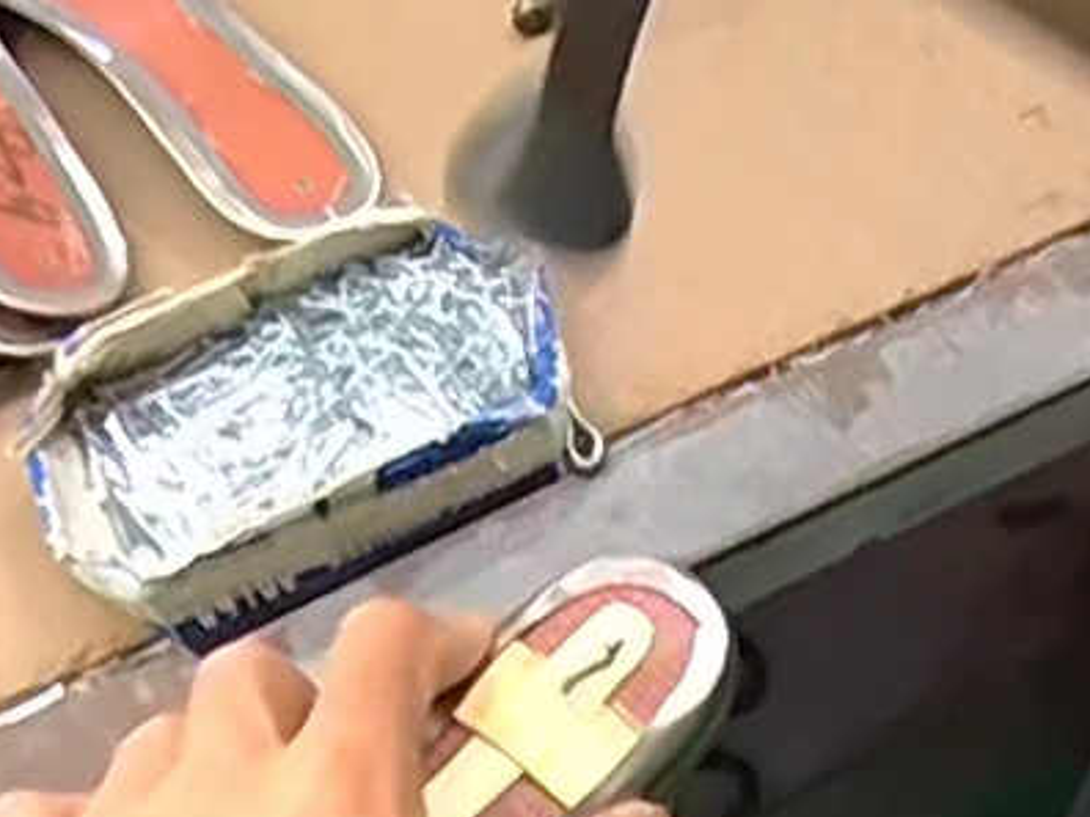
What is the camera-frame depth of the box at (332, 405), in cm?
39.8
